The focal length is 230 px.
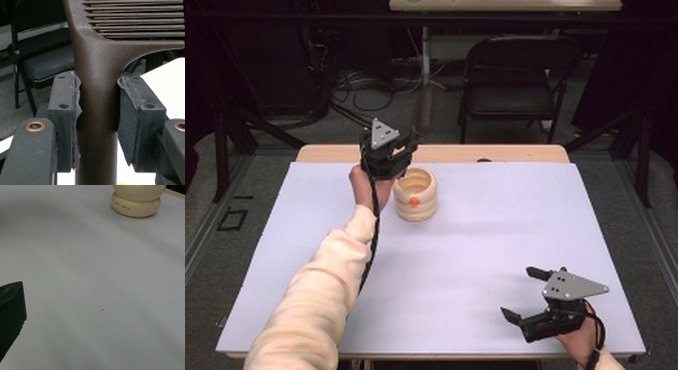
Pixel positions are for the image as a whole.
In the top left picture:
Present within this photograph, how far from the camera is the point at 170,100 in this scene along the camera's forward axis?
0.414m

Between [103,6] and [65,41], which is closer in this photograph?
[103,6]

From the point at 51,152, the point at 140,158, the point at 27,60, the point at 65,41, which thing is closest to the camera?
the point at 51,152

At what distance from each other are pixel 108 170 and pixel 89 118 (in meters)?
0.025

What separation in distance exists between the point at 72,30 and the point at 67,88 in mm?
28

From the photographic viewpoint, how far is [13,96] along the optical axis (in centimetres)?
155.7

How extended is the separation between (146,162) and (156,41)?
51 millimetres

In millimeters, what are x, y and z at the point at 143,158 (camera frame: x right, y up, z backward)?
(18, -24, -85)

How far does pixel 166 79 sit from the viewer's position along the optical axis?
0.502 m

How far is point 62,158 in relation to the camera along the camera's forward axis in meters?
0.082

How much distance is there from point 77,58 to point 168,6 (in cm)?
4.5

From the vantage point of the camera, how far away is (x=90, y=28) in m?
0.103

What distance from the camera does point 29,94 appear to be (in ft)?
3.320

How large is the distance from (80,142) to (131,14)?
0.197ft

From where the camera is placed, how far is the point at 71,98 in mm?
85

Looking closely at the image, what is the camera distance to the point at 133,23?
102mm

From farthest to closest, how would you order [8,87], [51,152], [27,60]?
1. [8,87]
2. [27,60]
3. [51,152]

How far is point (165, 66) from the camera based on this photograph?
549mm

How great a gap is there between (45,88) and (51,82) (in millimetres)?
636

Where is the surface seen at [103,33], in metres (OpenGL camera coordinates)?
(0.005, 0.026, -0.102)

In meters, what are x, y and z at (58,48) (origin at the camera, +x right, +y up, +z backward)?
(-0.166, 0.217, -1.128)

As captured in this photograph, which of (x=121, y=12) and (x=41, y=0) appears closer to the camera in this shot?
(x=121, y=12)

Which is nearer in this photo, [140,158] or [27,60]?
[140,158]
